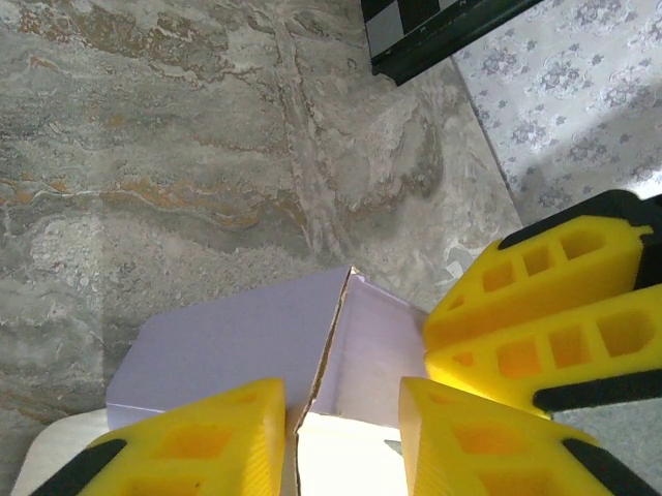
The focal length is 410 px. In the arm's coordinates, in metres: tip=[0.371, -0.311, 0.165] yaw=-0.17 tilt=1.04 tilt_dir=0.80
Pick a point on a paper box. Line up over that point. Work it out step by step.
Paper box: pixel (329, 333)
Spot straight below the gripper: (318, 400)
Gap right in the picture ~ 0.005 m
Gap up in the picture ~ 0.017 m
Picture right, in the arm's axes = (cos(yaw), sin(yaw)) = (cos(-0.17), sin(-0.17)) = (0.986, -0.169)
Picture up, in the arm's axes = (-sin(yaw), cos(yaw)) = (0.169, 0.986)
Move = gap right * picture right + gap up * picture up = 0.005 * (0.986, -0.169) + 0.017 * (0.169, 0.986) = (0.008, 0.016) m
Goal = tip + move = (0.371, -0.311) + (0.008, 0.016) = (0.379, -0.295) m
Distance to move = sqrt(0.008**2 + 0.016**2) = 0.018 m
Already lined up (within 0.02 m)? 0.018 < 0.02, so yes
